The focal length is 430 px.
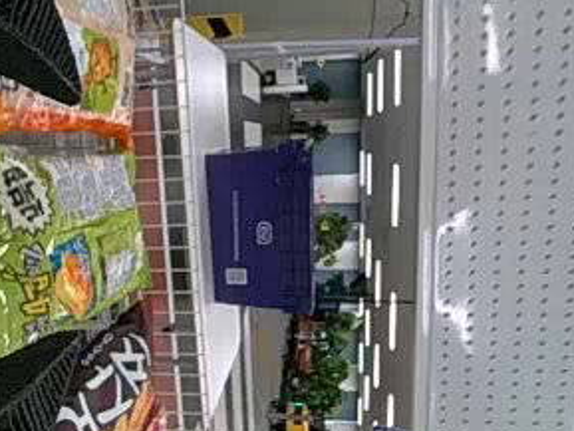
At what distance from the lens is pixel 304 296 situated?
53.31 inches

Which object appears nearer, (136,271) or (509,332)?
(136,271)

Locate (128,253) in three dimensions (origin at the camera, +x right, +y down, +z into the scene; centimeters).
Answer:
(-15.5, 3.7, 40.9)

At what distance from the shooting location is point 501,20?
43.4cm

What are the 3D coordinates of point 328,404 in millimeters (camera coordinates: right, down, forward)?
(766, 3534, 8095)

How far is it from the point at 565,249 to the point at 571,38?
0.211 metres

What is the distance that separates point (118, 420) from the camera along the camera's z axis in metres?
0.365

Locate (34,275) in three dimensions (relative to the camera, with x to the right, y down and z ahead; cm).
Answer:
(-17.5, 4.1, 28.5)

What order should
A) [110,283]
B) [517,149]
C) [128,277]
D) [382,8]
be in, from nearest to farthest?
[110,283]
[128,277]
[517,149]
[382,8]

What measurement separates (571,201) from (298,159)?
2.831ft

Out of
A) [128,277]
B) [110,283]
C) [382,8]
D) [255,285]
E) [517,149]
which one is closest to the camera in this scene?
[110,283]

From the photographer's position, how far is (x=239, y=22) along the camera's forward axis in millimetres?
2013

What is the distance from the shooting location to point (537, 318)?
1.588ft

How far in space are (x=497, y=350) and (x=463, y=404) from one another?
73mm

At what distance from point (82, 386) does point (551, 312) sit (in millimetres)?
475

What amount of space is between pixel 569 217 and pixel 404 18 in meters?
1.751

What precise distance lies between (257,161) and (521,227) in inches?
35.68

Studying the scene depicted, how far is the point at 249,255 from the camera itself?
4.449 feet

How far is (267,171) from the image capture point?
129.5cm

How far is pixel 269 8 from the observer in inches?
78.14

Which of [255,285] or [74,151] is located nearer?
[74,151]

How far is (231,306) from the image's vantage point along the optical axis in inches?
62.15

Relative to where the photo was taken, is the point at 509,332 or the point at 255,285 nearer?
the point at 509,332
